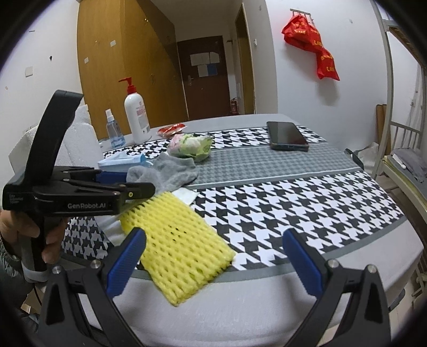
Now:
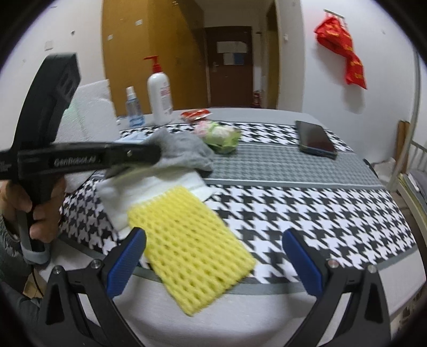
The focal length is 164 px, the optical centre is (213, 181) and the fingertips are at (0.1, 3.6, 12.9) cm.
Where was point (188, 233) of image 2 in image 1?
[173, 231]
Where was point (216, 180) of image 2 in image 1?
[191, 185]
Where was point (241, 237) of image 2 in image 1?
[217, 232]
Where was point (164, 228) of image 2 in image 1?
[152, 228]
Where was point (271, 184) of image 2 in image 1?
[243, 182]
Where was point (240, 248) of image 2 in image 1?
[219, 241]
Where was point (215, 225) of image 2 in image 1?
[196, 223]
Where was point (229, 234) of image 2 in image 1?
[209, 230]
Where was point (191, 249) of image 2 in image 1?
[175, 245]
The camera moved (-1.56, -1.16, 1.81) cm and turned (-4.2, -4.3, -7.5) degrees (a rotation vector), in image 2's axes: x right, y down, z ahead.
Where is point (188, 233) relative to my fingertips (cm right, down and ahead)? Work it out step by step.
Same point in image 1: (173, 231)
Lens distortion: small
Without the rotation = (173, 231) rotated by (4.2, 4.3, 7.5) degrees = (181, 213)
Parallax in y = 213 − 233 = -20 px
Pixels from centre = 213 − 181 = 32 px
Depth = (focal length × move down − pixels from centre × move ahead) ÷ parallax = (164 × (-1.16) − 32 × 1.81) ÷ (-20) = (-190.24 − 57.92) ÷ (-20) = -248.16 ÷ (-20) = 12.4 cm
Right of the camera ≈ -2.0 cm
Down from the camera ≈ 4.1 cm
From the fingertips = (right, down, depth) − fingertips = (-2.0, 4.1, 12.4) − (0.1, 3.6, 12.9) = (-2.1, 0.5, -0.5) cm
Between the fingers? maybe
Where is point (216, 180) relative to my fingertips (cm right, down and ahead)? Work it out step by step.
Same point in image 1: (191, 185)
Lens distortion: small
Without the rotation = (191, 185) rotated by (4.2, 4.3, 7.5) degrees = (204, 171)
Parallax in x = 204 − 216 = -12 px
Pixels from centre = 204 − 213 = -9 px
Depth = (focal length × move right − pixels from centre × move ahead) ÷ parallax = (164 × (-1.56) − (-9) × 1.81) ÷ (-12) = (-255.84 − (-16.29)) ÷ (-12) = -239.55 ÷ (-12) = 20.0 cm
Right of the camera = (x − centre x) × depth ÷ focal length = (216 − 213) × 20.0 ÷ 164 = 0.4 cm
Down from the camera = (y − centre y) × depth ÷ focal length = (180 − 181) × 20.0 ÷ 164 = -0.1 cm
From the fingertips = (right, down, depth) − fingertips = (0.4, -0.1, 20.0) − (0.1, 3.6, 12.9) = (0.3, -3.7, 7.1) cm
Between the fingers? no
